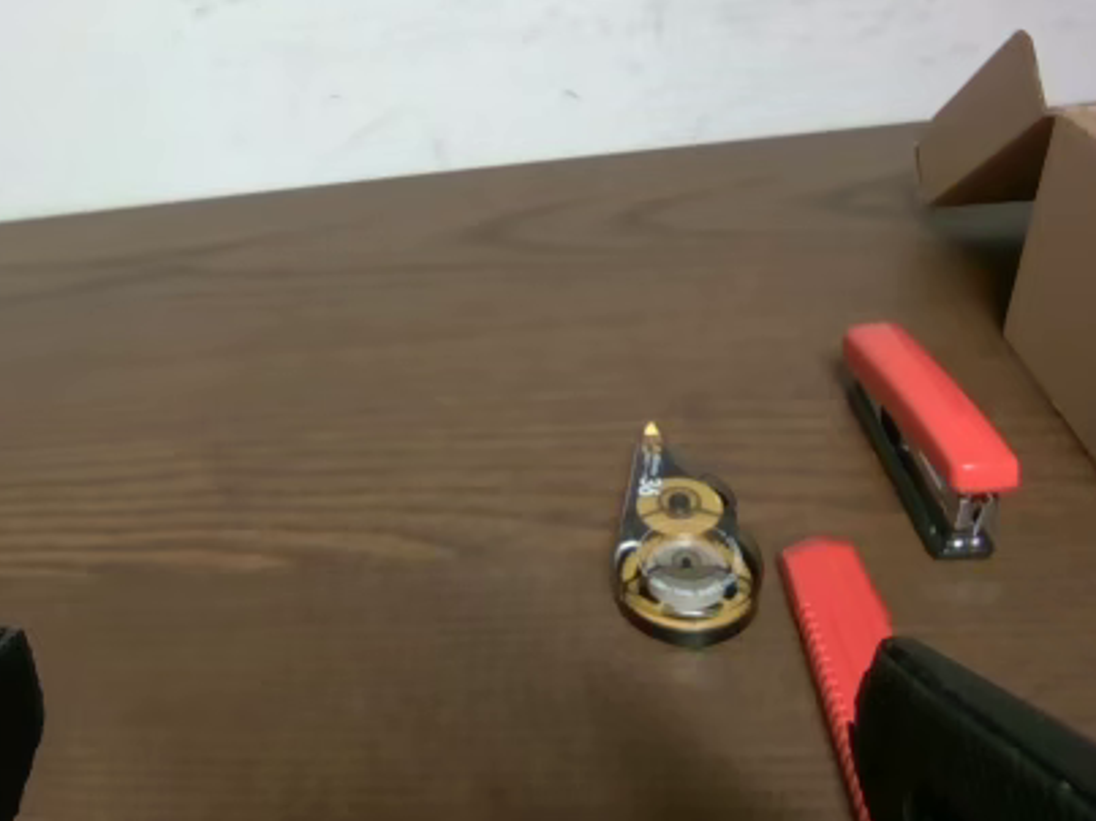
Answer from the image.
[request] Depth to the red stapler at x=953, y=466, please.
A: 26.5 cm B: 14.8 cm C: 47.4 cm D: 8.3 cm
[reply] A
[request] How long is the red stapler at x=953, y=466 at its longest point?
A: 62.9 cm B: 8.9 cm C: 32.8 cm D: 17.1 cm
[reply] B
